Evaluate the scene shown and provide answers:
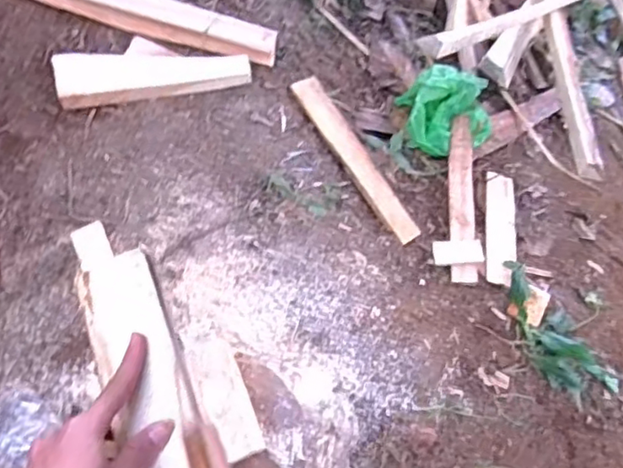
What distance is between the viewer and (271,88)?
0.918 meters

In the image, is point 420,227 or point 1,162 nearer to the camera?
point 1,162

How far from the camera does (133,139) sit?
0.849 meters

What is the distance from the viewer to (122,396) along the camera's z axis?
476 mm

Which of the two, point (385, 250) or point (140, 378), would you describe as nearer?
point (140, 378)

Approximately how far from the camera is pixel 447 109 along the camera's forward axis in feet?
3.421

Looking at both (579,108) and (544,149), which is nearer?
(579,108)

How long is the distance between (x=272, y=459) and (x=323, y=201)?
0.393 meters

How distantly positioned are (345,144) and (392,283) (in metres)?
0.221

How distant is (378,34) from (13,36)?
0.566 metres

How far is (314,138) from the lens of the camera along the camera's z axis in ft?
3.041

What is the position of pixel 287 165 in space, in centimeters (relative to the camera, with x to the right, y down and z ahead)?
(-3.2, -9.5, 87.4)

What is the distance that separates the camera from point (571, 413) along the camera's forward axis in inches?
32.75

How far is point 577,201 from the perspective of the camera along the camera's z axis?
1048mm

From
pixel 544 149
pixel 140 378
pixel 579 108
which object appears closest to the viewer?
pixel 140 378

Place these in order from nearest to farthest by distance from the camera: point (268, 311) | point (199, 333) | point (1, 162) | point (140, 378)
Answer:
point (140, 378) < point (199, 333) < point (268, 311) < point (1, 162)

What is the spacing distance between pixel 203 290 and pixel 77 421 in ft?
1.036

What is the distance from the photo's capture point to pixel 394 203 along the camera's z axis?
0.914 m

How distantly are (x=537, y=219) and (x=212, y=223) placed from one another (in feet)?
1.734

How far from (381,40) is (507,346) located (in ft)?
1.876

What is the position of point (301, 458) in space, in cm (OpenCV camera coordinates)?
(-0.8, 18.8, 53.9)

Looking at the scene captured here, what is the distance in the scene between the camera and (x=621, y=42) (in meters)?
1.366

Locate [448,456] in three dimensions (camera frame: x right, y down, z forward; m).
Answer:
(0.162, 0.263, 0.742)
